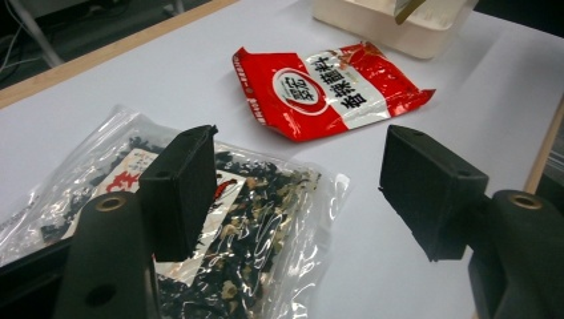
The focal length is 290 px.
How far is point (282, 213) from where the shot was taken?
0.243m

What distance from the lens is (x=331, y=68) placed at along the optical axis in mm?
392

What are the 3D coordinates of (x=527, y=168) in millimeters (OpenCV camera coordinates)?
(257, 9, 300)

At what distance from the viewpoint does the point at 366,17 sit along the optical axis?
418 millimetres

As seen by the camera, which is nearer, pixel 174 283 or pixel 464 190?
pixel 464 190

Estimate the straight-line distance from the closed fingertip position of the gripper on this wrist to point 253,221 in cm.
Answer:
13.7

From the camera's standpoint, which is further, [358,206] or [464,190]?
[358,206]

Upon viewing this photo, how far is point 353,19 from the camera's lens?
435 millimetres

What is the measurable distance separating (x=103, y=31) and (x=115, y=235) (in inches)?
83.23

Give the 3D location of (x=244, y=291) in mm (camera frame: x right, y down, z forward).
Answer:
(-26, 91, 199)

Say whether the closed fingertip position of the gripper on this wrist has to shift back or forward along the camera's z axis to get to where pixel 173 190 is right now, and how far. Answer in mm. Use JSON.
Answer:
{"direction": "back", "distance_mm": 34}

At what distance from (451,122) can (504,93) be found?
10.8 cm

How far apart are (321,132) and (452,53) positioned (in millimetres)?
274

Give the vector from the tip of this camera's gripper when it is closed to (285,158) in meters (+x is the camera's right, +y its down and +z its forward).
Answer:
(-0.001, 0.004, 0.191)

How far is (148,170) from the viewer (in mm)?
77

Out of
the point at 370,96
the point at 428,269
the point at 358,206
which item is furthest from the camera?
the point at 370,96

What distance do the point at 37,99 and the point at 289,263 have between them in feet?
1.201

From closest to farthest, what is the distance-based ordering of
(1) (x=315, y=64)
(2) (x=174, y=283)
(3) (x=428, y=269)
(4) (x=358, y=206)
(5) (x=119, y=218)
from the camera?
1. (5) (x=119, y=218)
2. (2) (x=174, y=283)
3. (3) (x=428, y=269)
4. (4) (x=358, y=206)
5. (1) (x=315, y=64)

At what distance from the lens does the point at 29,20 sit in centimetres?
127.9

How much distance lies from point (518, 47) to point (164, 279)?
1.876ft

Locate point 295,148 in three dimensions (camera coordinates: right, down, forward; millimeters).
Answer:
(15, -12, 310)

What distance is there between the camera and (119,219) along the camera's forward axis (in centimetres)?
6.6

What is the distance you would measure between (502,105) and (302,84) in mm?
253

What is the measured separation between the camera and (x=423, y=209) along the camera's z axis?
0.280 ft

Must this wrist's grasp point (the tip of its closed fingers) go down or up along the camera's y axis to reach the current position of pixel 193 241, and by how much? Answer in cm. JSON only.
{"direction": "down", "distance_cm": 2.8}

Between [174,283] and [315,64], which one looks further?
[315,64]

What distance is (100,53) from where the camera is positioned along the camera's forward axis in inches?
17.01
